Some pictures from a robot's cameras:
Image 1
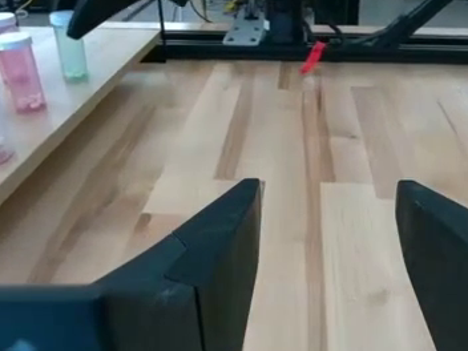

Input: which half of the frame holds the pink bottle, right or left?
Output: left
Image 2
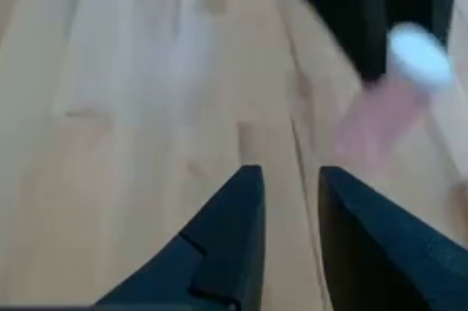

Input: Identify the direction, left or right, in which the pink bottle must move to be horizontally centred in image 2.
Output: left
